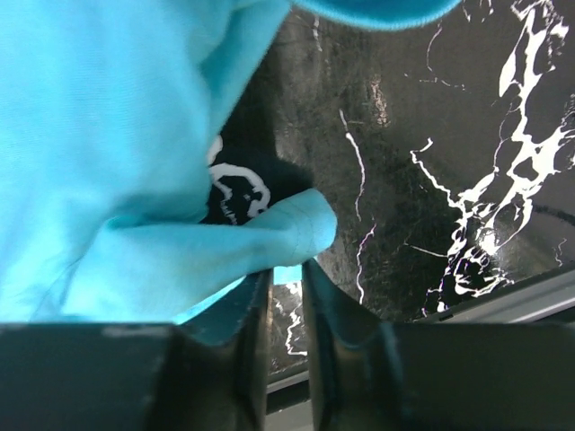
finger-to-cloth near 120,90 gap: 9.2 centimetres
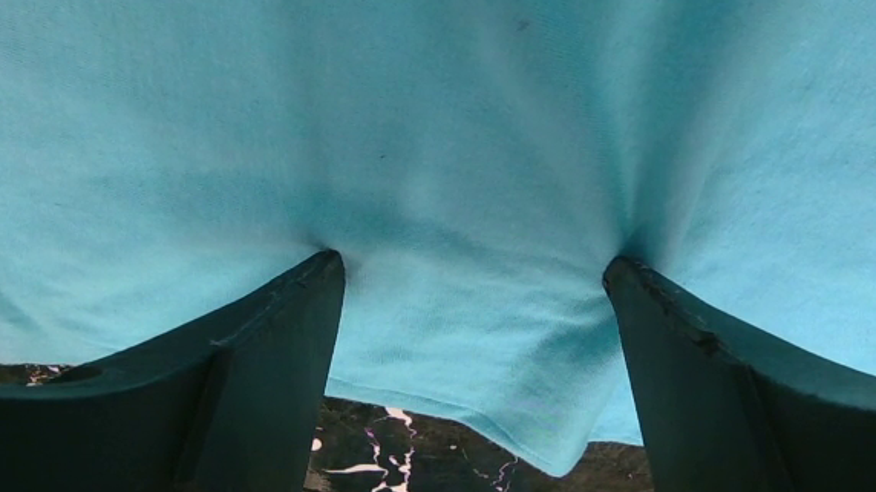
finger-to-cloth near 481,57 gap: 5.8 centimetres
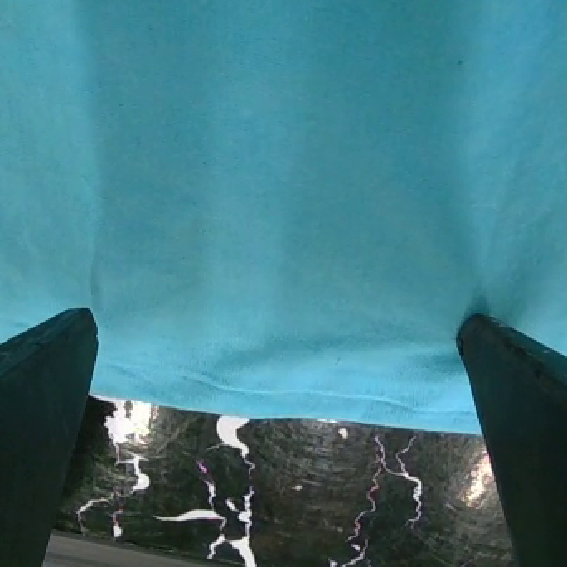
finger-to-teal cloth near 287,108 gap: 5.2 centimetres
